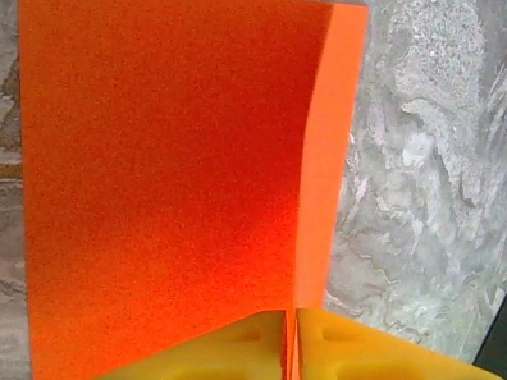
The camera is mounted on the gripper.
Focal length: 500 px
Before approaching the orange sheet at (188, 110), the arm must first move 0.021 m left and 0.032 m up.
Measured along the approach axis, the fingertips are short of the orange sheet at (188, 110) by 0.031 m.
